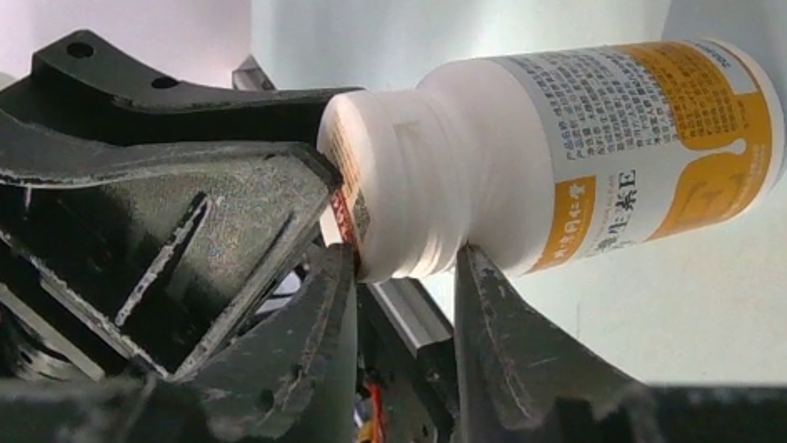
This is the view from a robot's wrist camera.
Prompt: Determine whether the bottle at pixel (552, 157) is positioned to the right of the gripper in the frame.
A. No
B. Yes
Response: B.

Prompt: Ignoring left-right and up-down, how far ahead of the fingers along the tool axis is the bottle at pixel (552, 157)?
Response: 14 millimeters

